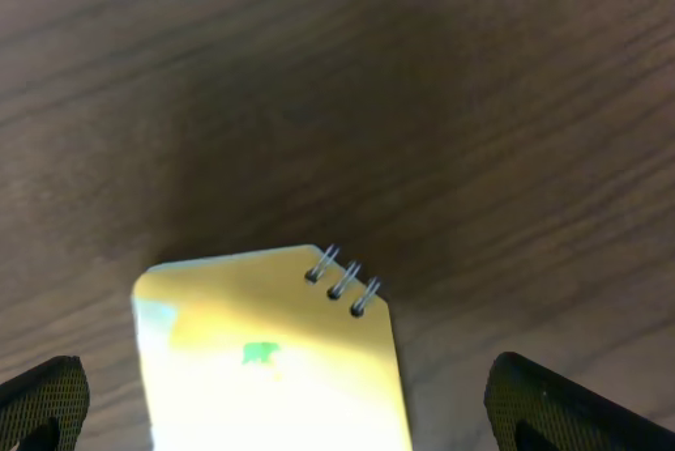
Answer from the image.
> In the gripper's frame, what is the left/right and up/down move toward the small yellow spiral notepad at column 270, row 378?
left: 0.004 m; down: 0.025 m
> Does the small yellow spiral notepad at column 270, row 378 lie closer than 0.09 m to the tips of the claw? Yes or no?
yes
